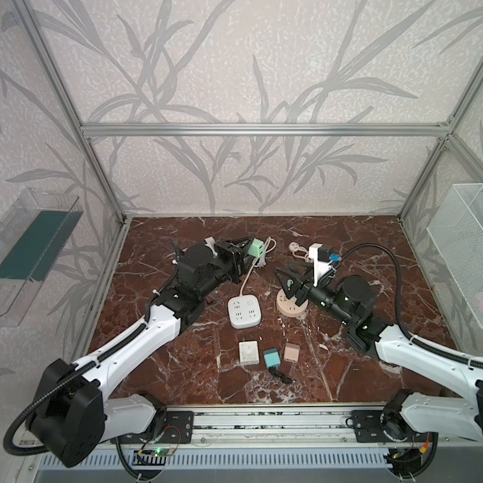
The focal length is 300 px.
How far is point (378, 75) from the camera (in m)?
0.868
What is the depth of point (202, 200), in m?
1.225
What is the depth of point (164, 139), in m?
1.015
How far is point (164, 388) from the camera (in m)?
0.816
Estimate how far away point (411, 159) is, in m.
1.080
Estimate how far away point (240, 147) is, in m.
1.046
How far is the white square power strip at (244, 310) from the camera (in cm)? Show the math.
Physical size ≈ 10.3 cm
Edges: (241, 294), (247, 326)
Size in pixels = √((247 - 241)² + (326 - 294)²) = 33 px
Distance = focal length × physical size / size in pixels = 300 × 10.3 / 33 = 93.6 cm
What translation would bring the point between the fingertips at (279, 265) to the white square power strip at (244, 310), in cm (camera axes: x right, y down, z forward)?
-9.1, 15.9, 19.2
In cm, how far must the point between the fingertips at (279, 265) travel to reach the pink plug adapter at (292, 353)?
29.1
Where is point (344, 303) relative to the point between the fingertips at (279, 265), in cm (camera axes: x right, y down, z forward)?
11.7, 6.7, -13.8
